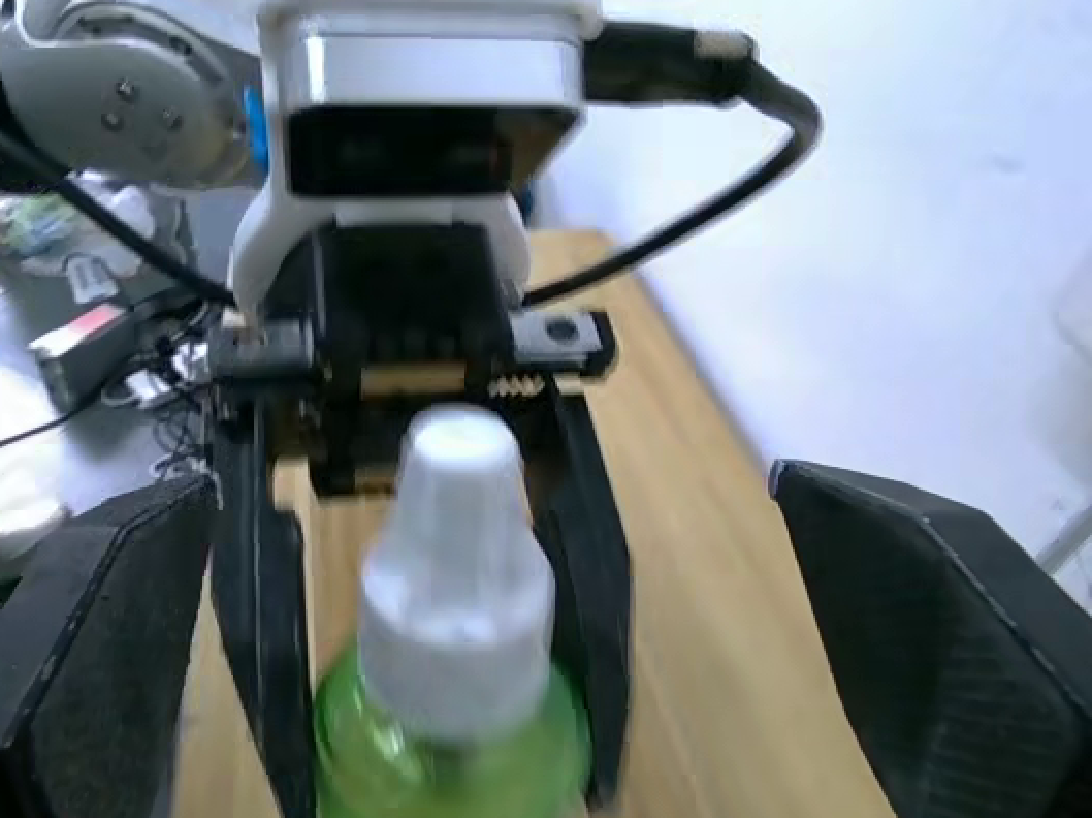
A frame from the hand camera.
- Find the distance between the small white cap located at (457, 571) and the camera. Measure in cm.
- Close to 9.5 cm.
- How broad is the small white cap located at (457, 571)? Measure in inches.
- I'd say 0.9 in.
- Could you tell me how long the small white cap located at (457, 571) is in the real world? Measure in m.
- About 0.043 m.
